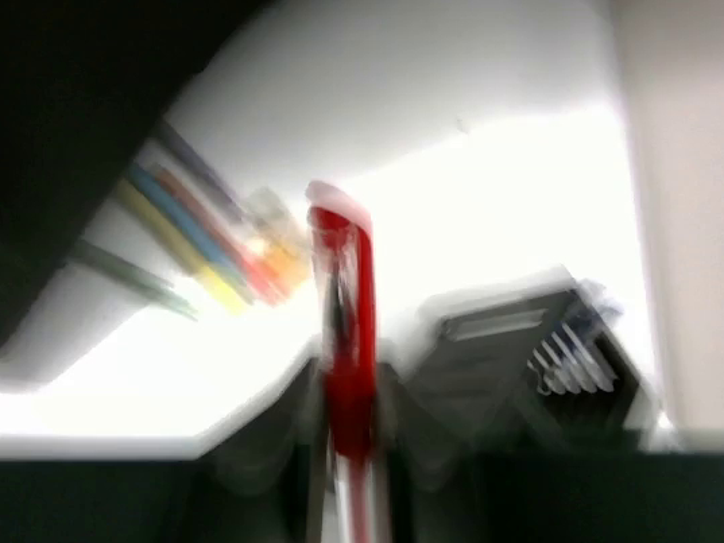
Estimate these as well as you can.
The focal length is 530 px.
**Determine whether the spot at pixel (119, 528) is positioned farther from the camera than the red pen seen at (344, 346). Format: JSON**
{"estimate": false}

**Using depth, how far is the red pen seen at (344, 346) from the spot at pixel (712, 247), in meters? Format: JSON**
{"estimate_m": 0.617}

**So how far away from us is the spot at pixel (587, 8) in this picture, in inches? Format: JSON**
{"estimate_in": 26.7}

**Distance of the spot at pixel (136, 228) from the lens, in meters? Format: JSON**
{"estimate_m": 0.322}

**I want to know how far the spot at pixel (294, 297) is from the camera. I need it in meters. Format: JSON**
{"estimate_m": 0.370}

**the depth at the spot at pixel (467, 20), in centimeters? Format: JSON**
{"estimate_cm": 53.9}

